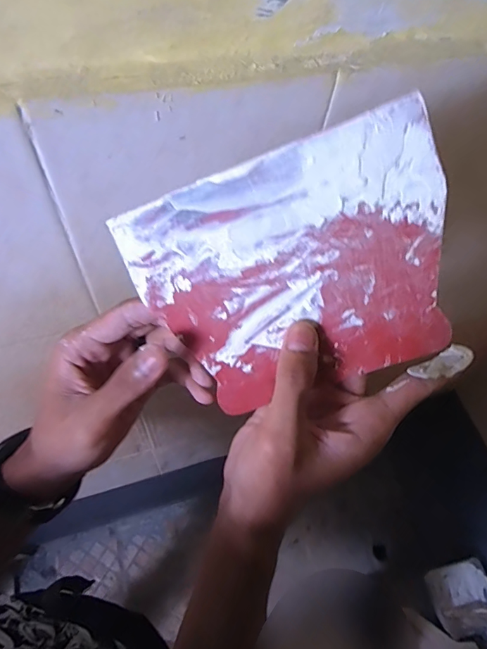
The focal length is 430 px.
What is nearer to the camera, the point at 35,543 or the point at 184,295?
the point at 184,295

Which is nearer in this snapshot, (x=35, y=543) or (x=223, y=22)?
(x=223, y=22)

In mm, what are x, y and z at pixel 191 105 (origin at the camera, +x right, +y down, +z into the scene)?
(-33, -140, 279)

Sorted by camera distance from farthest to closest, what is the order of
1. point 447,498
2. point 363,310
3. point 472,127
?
point 447,498 > point 472,127 > point 363,310

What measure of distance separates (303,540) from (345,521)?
231mm

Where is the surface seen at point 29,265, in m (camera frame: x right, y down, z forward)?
(-0.174, -0.048, 0.352)

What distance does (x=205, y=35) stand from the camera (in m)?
0.25

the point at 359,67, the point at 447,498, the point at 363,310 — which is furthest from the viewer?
the point at 447,498

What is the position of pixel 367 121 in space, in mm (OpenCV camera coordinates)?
(62, -103, 220)

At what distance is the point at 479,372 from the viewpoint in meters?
1.38

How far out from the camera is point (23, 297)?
0.39 metres

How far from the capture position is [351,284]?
9.46 inches

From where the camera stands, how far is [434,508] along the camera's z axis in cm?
147.0

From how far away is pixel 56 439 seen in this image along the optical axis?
258 millimetres

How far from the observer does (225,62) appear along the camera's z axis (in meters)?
0.27

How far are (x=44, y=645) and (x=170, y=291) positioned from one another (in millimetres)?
345

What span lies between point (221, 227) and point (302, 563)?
1.59 meters

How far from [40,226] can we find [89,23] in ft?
0.47

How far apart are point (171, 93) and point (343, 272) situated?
0.15 metres

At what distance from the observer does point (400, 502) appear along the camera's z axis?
62.14 inches

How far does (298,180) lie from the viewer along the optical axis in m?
0.23

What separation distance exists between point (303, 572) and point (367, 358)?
1536 millimetres

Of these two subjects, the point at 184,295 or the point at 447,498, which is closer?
the point at 184,295
